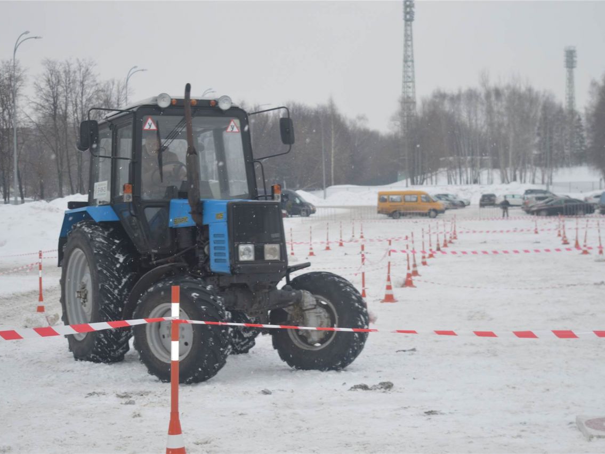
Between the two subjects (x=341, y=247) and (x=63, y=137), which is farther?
(x=63, y=137)

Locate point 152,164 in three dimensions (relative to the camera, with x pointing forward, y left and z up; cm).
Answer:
(834, 163, 68)

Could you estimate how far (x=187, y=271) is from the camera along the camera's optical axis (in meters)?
8.07

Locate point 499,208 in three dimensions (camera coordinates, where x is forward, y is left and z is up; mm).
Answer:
(58651, -15042, 1426)

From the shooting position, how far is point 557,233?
103ft

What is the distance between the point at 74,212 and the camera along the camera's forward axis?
31.5ft

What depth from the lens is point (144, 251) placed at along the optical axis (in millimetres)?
8352

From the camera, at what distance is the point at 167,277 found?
26.7 feet

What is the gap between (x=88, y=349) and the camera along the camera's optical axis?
27.6 feet

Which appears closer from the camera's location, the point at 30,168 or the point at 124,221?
the point at 124,221

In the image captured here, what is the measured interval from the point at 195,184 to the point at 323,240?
74.4 ft

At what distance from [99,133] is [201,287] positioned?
298 cm

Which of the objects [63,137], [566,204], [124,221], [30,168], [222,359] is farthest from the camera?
[30,168]

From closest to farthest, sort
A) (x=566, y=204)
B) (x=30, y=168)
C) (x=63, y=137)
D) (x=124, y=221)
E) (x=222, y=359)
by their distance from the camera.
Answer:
(x=222, y=359) < (x=124, y=221) < (x=566, y=204) < (x=63, y=137) < (x=30, y=168)

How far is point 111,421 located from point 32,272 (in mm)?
14361

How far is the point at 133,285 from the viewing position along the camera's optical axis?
852 centimetres

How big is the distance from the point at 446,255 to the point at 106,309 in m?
15.9

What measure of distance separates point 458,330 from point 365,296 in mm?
3588

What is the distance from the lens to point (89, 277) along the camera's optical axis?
353 inches

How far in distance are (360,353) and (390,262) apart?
486 inches

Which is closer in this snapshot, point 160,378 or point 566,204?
point 160,378

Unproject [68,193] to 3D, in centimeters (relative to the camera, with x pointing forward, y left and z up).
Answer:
(7576, 2311, 332)

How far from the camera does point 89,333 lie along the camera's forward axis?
27.3 ft
